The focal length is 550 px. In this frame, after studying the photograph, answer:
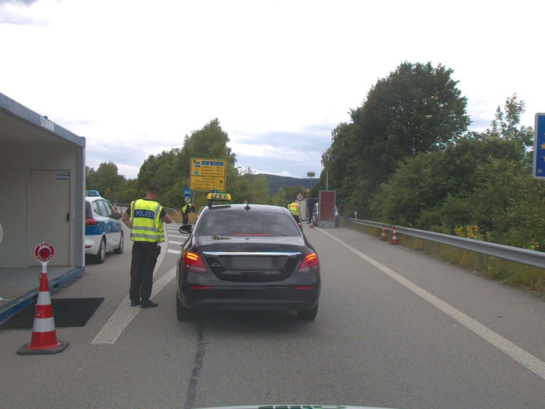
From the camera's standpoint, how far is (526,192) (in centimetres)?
1890

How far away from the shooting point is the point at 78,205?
11811 mm

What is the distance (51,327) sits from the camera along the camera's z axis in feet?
18.6

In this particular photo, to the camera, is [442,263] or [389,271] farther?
[442,263]

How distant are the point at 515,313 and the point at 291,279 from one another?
3.77 metres

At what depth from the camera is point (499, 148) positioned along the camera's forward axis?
24.2 metres

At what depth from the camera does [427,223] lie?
75.8 feet

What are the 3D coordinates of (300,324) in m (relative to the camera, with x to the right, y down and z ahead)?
(0.32, 1.30, 6.28)

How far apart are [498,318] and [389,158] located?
33471 mm

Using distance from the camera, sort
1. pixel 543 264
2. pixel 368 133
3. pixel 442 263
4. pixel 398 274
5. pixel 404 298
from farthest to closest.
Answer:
pixel 368 133, pixel 442 263, pixel 398 274, pixel 543 264, pixel 404 298

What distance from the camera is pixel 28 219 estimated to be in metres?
11.7

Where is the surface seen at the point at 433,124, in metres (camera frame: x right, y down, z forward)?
(12.10, -5.71, 41.29)

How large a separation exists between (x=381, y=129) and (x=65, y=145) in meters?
32.9

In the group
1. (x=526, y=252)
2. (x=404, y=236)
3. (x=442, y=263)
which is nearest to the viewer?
(x=526, y=252)

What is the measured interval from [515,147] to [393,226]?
6.23 meters

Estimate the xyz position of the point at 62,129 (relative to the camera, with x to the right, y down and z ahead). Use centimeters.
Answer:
(-379, -129, 993)

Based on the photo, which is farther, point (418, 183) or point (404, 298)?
point (418, 183)

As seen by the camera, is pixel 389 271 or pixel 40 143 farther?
pixel 389 271

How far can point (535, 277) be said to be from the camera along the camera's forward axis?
35.9 ft

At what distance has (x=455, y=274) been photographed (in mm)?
12542

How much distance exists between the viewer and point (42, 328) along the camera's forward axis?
18.5 ft

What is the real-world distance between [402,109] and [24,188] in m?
38.8

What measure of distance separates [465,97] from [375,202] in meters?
13.3
